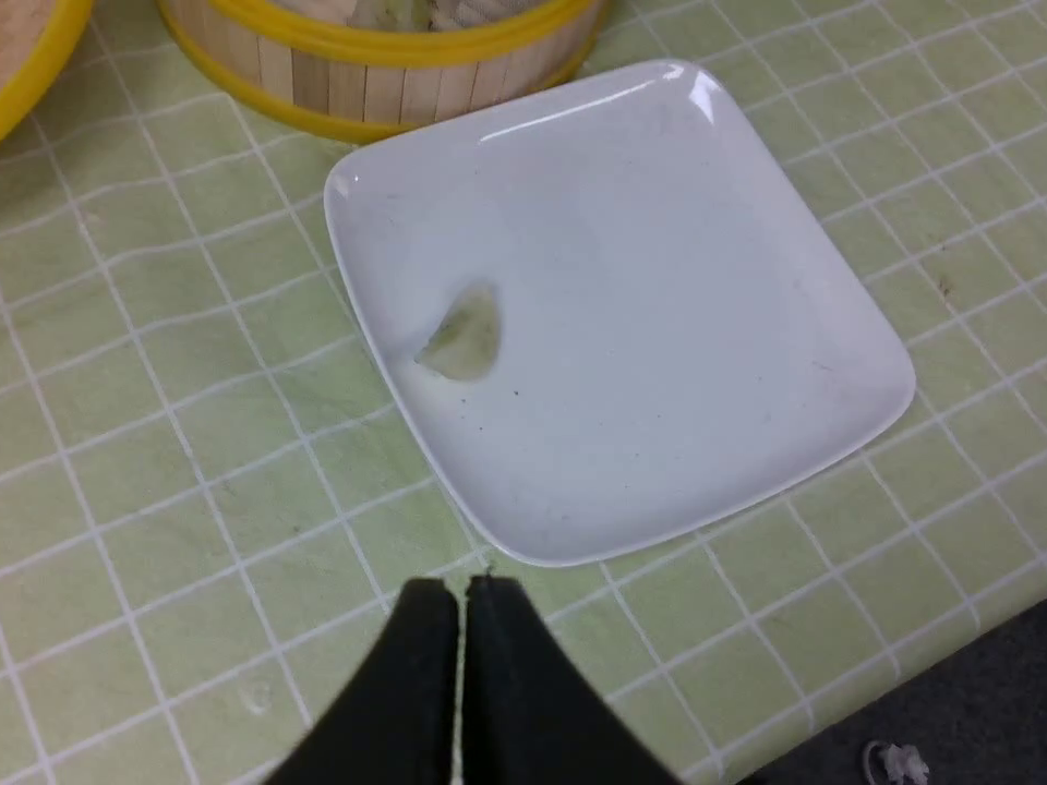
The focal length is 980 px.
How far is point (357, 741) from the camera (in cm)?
8.0
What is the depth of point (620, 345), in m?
0.48
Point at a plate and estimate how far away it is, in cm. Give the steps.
Location: (614, 328)
Opposite edges: (513, 100), (722, 517)
Span in the image = √((722 - 513)² + (517 - 100)²) = 466 px
Physical span ≈ 23.8 cm
Distance from the camera = focal length × physical span / span in the image = 980 × 23.8 / 466 = 50.1 cm
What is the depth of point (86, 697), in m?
0.39
